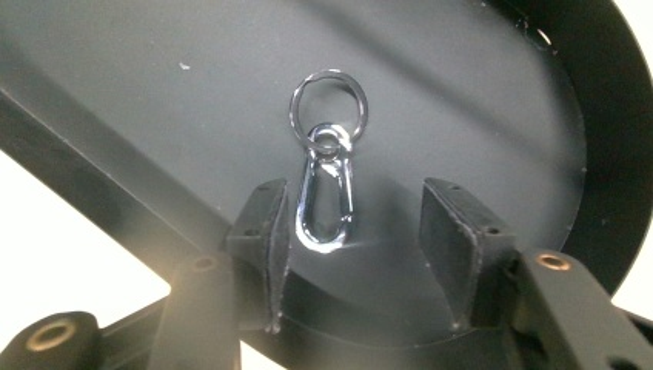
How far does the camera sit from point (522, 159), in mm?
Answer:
Around 129 mm.
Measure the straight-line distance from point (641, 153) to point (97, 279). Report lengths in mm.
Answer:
Around 207 mm.
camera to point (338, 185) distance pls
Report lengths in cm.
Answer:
Around 13.4 cm.
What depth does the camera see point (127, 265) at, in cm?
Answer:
Around 14.1 cm.
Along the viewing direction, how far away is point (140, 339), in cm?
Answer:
Around 6.0 cm.
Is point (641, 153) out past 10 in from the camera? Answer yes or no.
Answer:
No.
